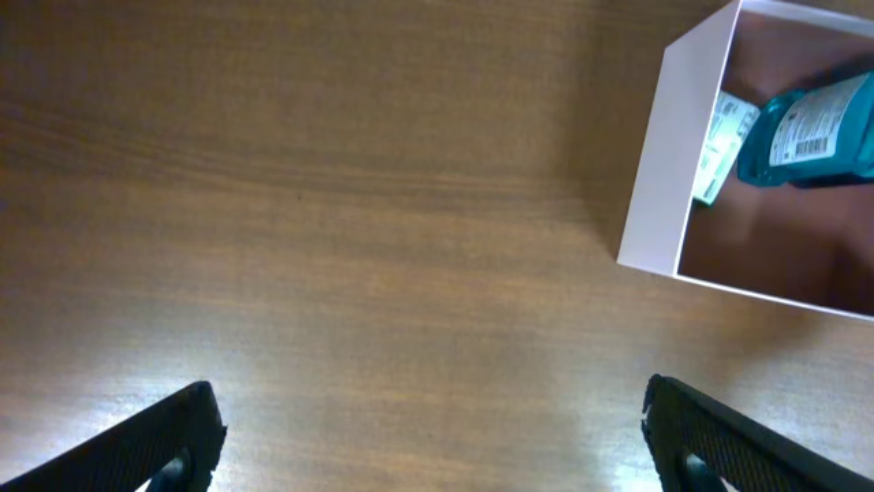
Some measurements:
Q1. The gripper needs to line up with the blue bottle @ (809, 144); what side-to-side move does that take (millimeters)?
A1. About 262 millimeters right.

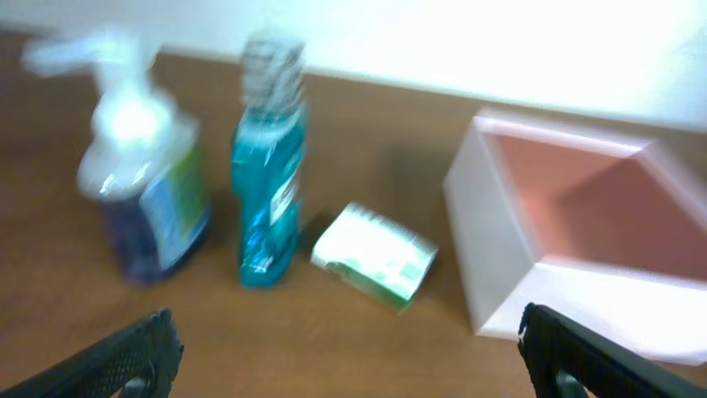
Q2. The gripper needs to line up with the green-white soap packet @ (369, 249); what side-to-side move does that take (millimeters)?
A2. About 12 millimeters right.

